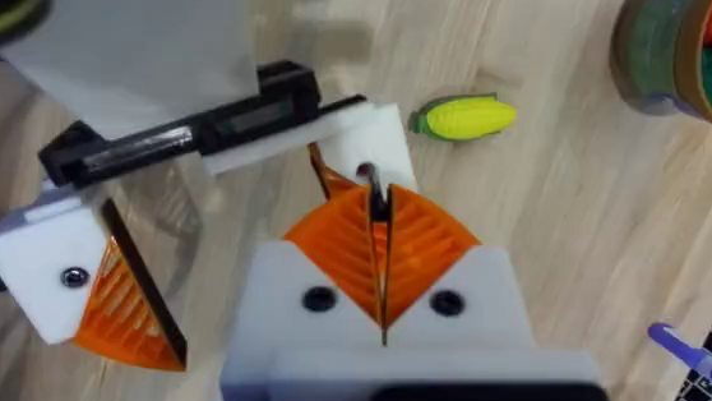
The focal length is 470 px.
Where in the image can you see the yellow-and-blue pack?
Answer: The camera can't see the yellow-and-blue pack from here.
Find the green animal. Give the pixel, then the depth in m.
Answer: I'd need a view that shows the green animal, and this one doesn't.
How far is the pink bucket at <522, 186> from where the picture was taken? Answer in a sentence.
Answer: The camera can't see the pink bucket from here.
